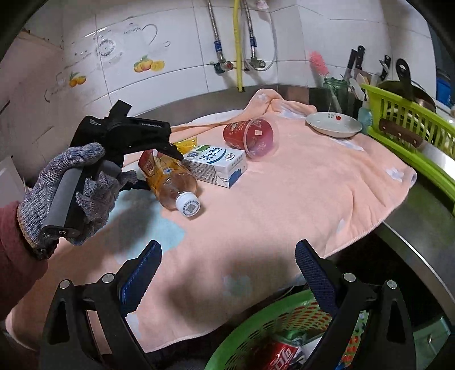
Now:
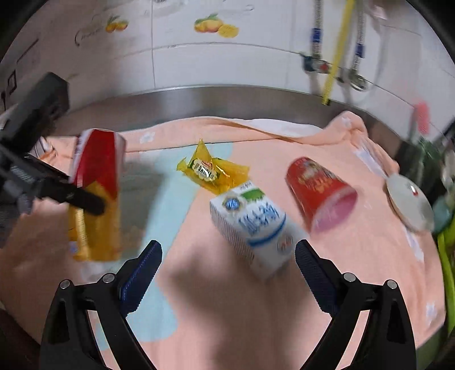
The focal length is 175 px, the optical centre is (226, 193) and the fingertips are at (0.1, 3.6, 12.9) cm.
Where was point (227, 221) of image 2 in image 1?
[192, 161]
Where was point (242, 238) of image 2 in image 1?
[203, 163]
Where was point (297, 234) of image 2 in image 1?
[235, 151]
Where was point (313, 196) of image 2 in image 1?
[238, 134]
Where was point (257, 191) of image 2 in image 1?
[205, 146]
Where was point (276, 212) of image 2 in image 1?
[220, 149]
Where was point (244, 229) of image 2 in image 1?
[203, 159]
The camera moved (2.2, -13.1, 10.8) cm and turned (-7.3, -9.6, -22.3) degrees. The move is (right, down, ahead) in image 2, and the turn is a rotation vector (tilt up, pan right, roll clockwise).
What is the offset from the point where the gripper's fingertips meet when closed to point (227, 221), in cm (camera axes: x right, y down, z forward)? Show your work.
In image 1: (192, 161)
Lens distortion: small
With the camera's turn undone = (192, 161) rotated by (7.3, 9.6, 22.3) degrees = (240, 133)
Disparity in y = 133 - 221 = -88 px
Pixels from centre = 133 - 193 = -60 px
Depth = (focal length * move down - pixels from centre * move ahead) / disparity = (175 * (-13.1) - (-60) * 10.8) / (-88) = (-2292.5 - (-648)) / (-88) = -1644.5 / (-88) = 18.7 cm
Right of the camera = (x - centre x) * depth / focal length = (227 - 226) * 18.7 / 175 = 0.1 cm
Down from the camera = (y - centre y) * depth / focal length = (221 - 193) * 18.7 / 175 = 3.0 cm
Offset = (right, down, depth) - fingertips = (0.1, 3.0, 18.7) - (0.1, 3.6, 12.9) = (0.0, -0.6, 5.8) cm
If I closed now, would that point be between the fingertips? no
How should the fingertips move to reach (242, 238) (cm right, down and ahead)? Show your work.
In image 1: (203, 163)
Lens distortion: small
With the camera's turn undone = (203, 163) rotated by (7.3, 9.6, 22.3) degrees = (249, 139)
Disparity in y = 139 - 238 = -99 px
Pixels from centre = 139 - 193 = -54 px
Depth = (focal length * move down - pixels from centre * move ahead) / disparity = (175 * (-13.1) - (-54) * 10.8) / (-99) = (-2292.5 - (-583.2)) / (-99) = -1709.3 / (-99) = 17.3 cm
Right of the camera = (x - centre x) * depth / focal length = (242 - 226) * 17.3 / 175 = 1.6 cm
Down from the camera = (y - centre y) * depth / focal length = (238 - 193) * 17.3 / 175 = 4.4 cm
Offset = (right, down, depth) - fingertips = (1.6, 4.4, 17.3) - (0.1, 3.6, 12.9) = (1.5, 0.8, 4.4) cm
If I closed now, would that point be between the fingertips? no
